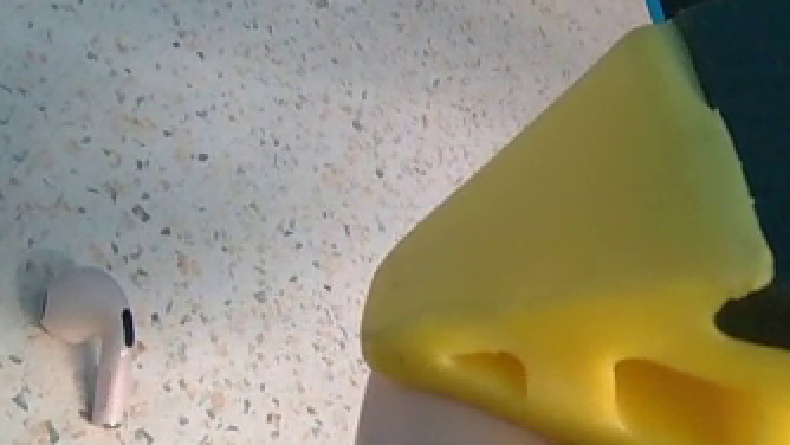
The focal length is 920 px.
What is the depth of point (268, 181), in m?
0.26
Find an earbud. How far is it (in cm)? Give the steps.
Position in the image: (88, 308)
Opposite edges: (64, 273), (127, 390)
Size in pixels = √((127 − 64)² + (390 − 273)²) = 133 px
Physical size ≈ 2.7 cm
Depth = focal length × physical size / size in pixels = 920 × 2.7 / 133 = 18.7 cm
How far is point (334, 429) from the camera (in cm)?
24.7
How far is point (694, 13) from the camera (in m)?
0.08
